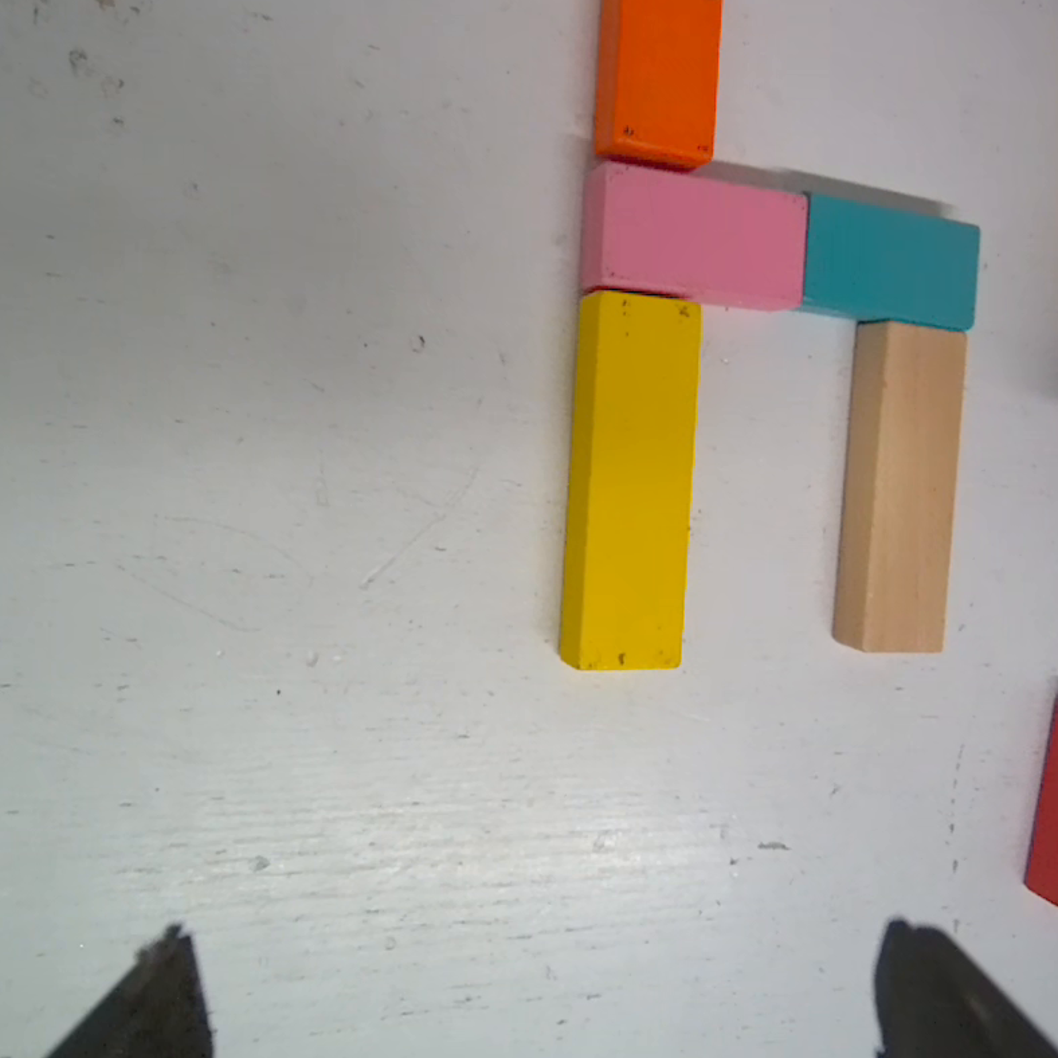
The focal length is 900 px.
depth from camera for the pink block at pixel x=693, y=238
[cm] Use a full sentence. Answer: The z-distance from the camera to the pink block at pixel x=693, y=238 is 22.9 cm.
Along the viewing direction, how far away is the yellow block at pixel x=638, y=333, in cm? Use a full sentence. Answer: From the lens, the yellow block at pixel x=638, y=333 is about 22.6 cm away.
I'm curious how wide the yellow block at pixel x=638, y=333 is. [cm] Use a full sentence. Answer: Measured across, the yellow block at pixel x=638, y=333 comes to 3.1 cm.
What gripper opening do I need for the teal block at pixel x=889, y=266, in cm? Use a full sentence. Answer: The real-world width of the teal block at pixel x=889, y=266 is close to 2.8 cm.
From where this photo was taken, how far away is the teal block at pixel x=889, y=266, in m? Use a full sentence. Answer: The teal block at pixel x=889, y=266 has a depth from the camera of 0.250 m.
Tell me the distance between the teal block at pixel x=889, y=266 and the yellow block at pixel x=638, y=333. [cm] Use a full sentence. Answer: The distance separating the teal block at pixel x=889, y=266 and the yellow block at pixel x=638, y=333 is roughly 7.8 cm.
